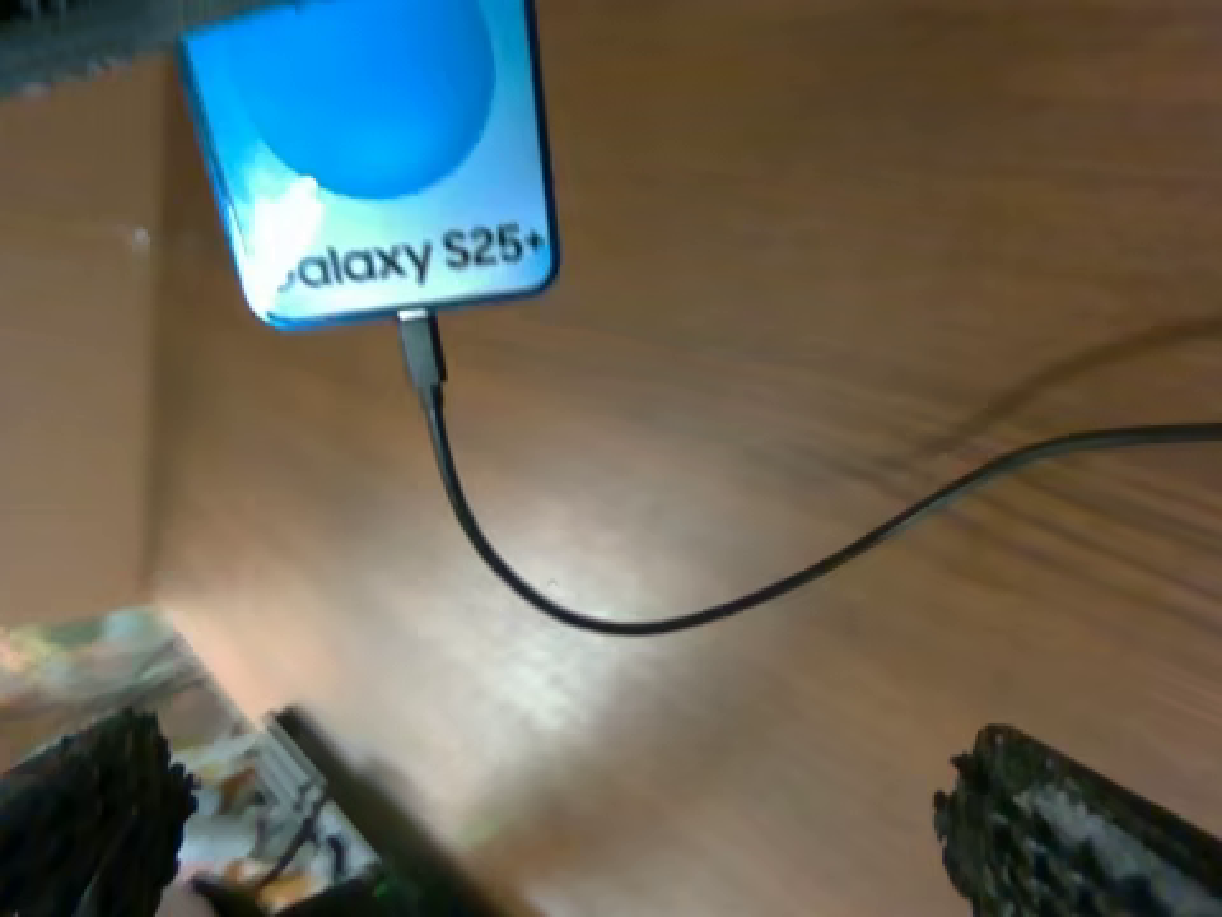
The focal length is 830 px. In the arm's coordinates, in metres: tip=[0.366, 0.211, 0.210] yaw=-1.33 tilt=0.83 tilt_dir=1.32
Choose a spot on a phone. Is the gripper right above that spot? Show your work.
Phone: pixel (362, 98)
Spot straight below the gripper: (1077, 535)
Offset right in the picture ≈ -0.099 m
Offset up in the picture ≈ 0.107 m
Picture right, in the arm's axes = (cos(yaw), sin(yaw)) = (cos(-1.33), sin(-1.33)) = (0.238, -0.971)
Picture up, in the arm's axes = (-sin(yaw), cos(yaw)) = (0.971, 0.238)
Move = offset right × picture right + offset up × picture up = -0.099 × (0.238, -0.971) + 0.107 × (0.971, 0.238) = (0.080, 0.122) m
Target = tip + move = (0.366, 0.211) + (0.080, 0.122) = (0.446, 0.333) m
Distance to move = √(0.080² + 0.122²) = 0.146 m
Lined up (within 0.02 m)? 0.146 ≥ 0.02, so no
